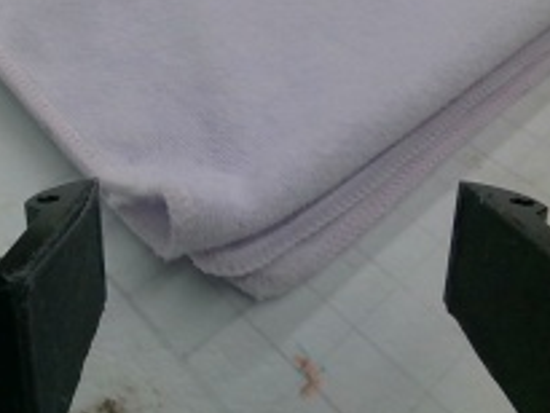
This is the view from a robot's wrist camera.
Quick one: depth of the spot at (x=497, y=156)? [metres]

Estimated at 0.197 m.

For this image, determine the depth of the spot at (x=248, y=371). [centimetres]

Close to 14.8 cm.

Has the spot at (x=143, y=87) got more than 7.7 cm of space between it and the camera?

Yes.

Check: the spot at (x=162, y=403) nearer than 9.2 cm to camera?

No.

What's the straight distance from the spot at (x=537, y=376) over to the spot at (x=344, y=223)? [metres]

roughly 0.096 m

